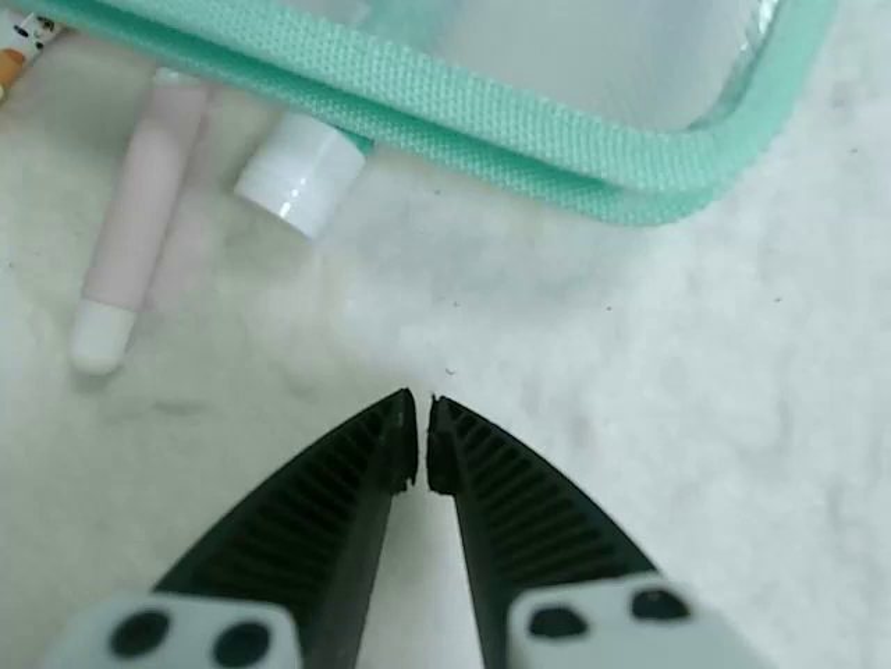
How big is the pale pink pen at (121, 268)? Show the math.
Physical size ≈ 7.5 cm
Opposite edges: (87, 373), (186, 75)
Size in the image = √((186 - 87)² + (373 - 75)²) = 314 px
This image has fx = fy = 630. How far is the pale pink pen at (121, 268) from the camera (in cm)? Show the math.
Depth = focal length × physical size / size in the image = 630 × 7.5 / 314 = 15.0 cm
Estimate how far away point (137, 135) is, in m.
0.151
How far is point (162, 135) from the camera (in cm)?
15.1
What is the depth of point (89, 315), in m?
0.146
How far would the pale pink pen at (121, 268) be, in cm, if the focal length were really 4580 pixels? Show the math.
Depth = focal length × physical size / size in the image = 4580 × 7.5 / 314 = 109.4 cm
